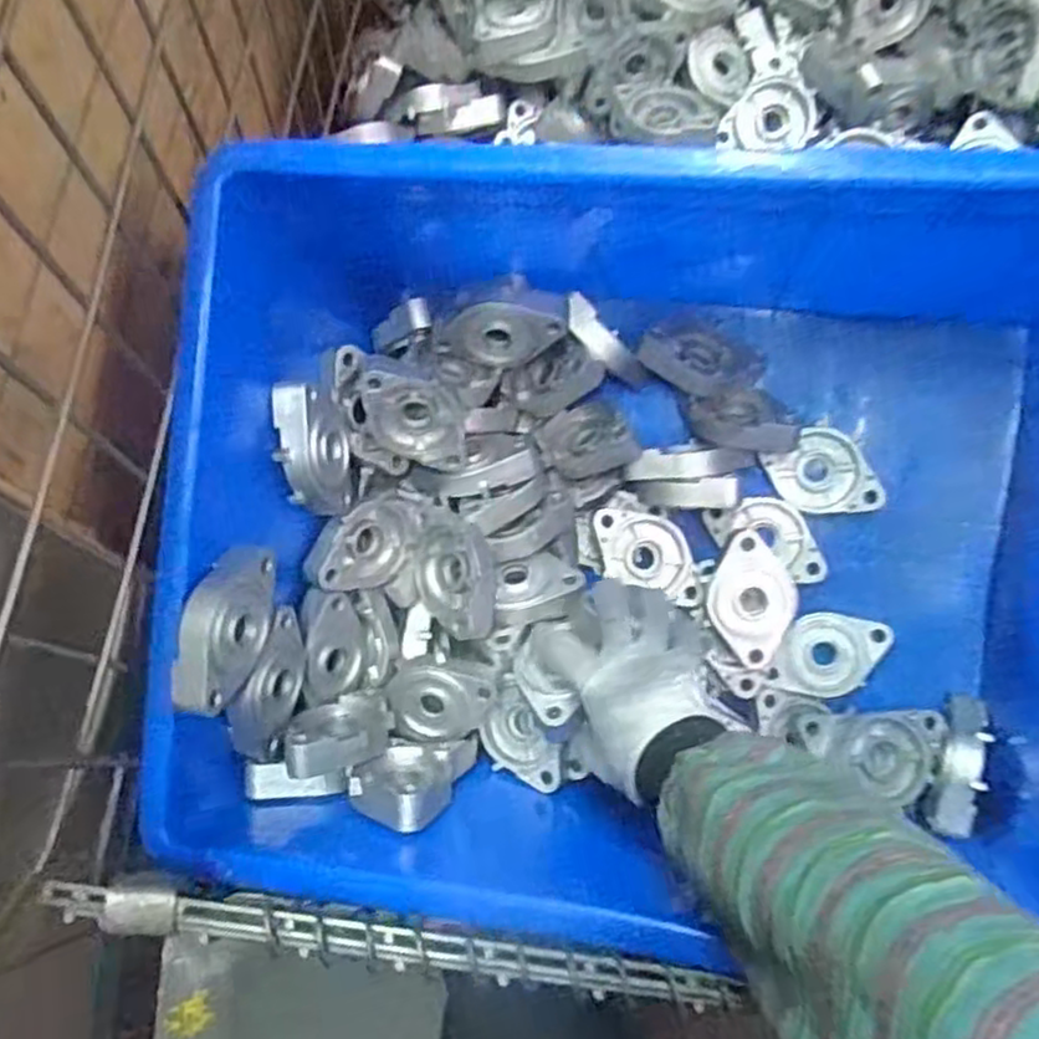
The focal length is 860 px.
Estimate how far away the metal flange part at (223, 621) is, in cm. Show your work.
Edge pixels: (245, 547), (202, 715)
True size ≈ 10.1 cm
Size in pixels = √((245 - 202)² + (715 - 547)²) = 173 px
Distance from the camera = focal length · true size / size in pixels = 860 · 10.1 / 173 = 50.2 cm
